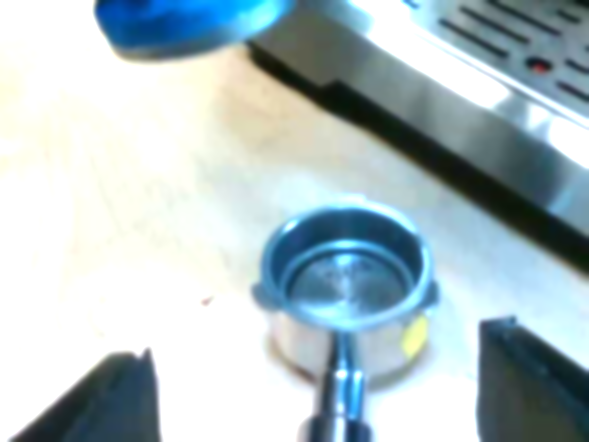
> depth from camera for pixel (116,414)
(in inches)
Roughly 3.8 inches.
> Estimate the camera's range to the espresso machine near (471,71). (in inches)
Its depth is about 10.8 inches.
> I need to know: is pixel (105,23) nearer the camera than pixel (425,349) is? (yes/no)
yes
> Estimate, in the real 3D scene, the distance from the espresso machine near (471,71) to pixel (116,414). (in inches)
8.7 inches or so.
